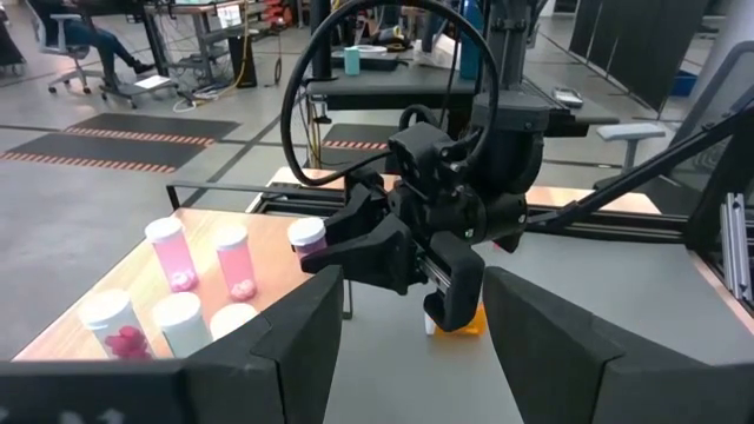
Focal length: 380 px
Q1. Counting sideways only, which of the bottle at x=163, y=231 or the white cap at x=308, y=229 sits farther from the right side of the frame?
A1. the bottle

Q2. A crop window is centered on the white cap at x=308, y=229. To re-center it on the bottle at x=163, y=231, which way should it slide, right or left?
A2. left

